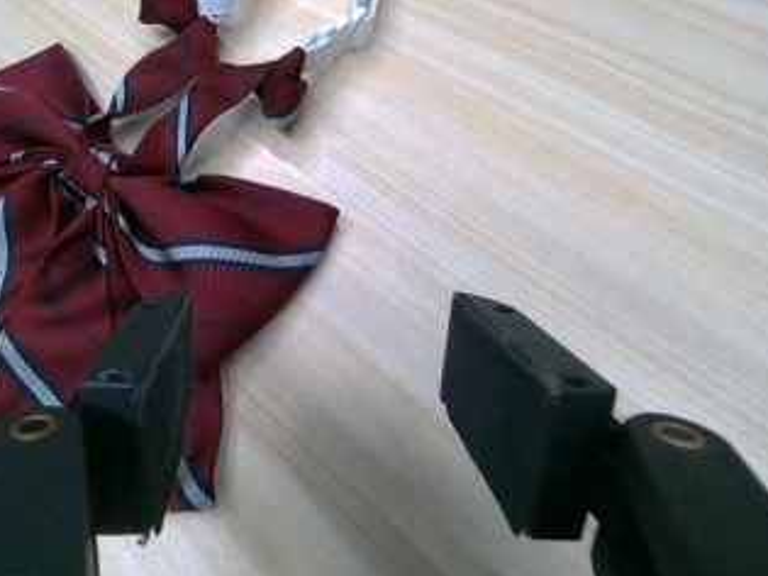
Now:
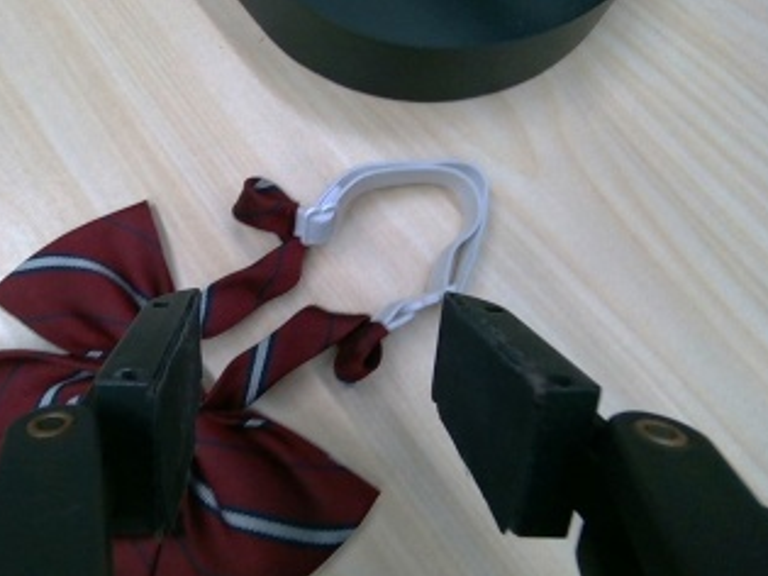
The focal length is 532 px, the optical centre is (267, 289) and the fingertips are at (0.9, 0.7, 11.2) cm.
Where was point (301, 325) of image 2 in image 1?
[217, 81]
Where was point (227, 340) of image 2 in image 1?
[150, 112]
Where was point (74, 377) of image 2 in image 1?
[2, 187]
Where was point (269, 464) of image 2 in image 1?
[212, 209]
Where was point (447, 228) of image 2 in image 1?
out of view
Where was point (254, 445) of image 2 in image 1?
[193, 196]
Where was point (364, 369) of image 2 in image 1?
[292, 102]
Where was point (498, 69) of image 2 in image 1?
out of view
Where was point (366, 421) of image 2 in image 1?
[311, 162]
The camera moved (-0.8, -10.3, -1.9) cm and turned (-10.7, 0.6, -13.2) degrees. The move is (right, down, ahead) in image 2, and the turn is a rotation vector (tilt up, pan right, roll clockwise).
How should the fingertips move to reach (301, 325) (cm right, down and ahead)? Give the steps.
Same point in image 1: (217, 81)
Lens distortion: small
With the camera's turn undone = (217, 81) rotated by (10.7, -0.6, 13.2) degrees = (272, -51)
Disparity in y = -51 − 325 = -376 px
Pixels from centre = -51 − 289 = -340 px
Depth = (focal length × move down − pixels from centre × move ahead) / disparity = (532 × (-10.3) − (-340) × (-1.9)) / (-376) = (-5479.6 − 646) / (-376) = -6125.6 / (-376) = 16.3 cm
Right of the camera = (x − centre x) × depth / focal length = (301 − 267) × 16.3 / 532 = 1.0 cm
Down from the camera = (y − centre y) × depth / focal length = (325 − 289) × 16.3 / 532 = 1.1 cm
From the fingertips = (right, down, depth) − fingertips = (1.0, 1.1, 16.3) − (0.9, 0.7, 11.2) = (0.1, 0.4, 5.1) cm
Between the fingers? no
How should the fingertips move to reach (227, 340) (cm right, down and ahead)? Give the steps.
Same point in image 1: (150, 112)
Lens distortion: small
With the camera's turn undone = (150, 112) rotated by (10.7, -0.6, 13.2) degrees = (193, -33)
Disparity in y = -33 − 340 = -373 px
Pixels from centre = -33 − 289 = -322 px
Depth = (focal length × move down − pixels from centre × move ahead) / disparity = (532 × (-10.3) − (-322) × (-1.9)) / (-373) = (-5479.6 − 611.8) / (-373) = -6091.4 / (-373) = 16.3 cm
Right of the camera = (x − centre x) × depth / focal length = (227 − 267) × 16.3 / 532 = -1.2 cm
Down from the camera = (y − centre y) × depth / focal length = (340 − 289) × 16.3 / 532 = 1.6 cm
From the fingertips = (right, down, depth) − fingertips = (-1.2, 1.6, 16.3) − (0.9, 0.7, 11.2) = (-2.1, 0.9, 5.1) cm
Between the fingers? no
